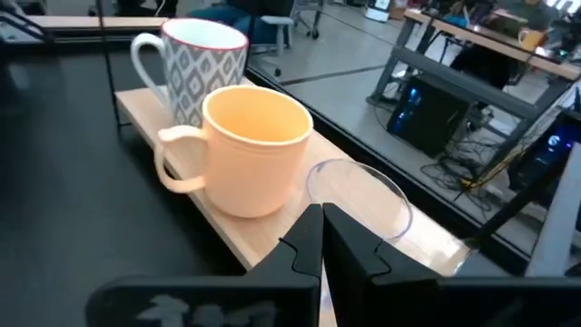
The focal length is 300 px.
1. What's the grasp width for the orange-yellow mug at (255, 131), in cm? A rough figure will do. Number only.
10
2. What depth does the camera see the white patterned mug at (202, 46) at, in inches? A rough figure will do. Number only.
10
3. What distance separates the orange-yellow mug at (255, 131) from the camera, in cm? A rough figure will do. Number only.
27
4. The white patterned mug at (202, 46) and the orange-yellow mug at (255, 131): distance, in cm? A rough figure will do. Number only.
9
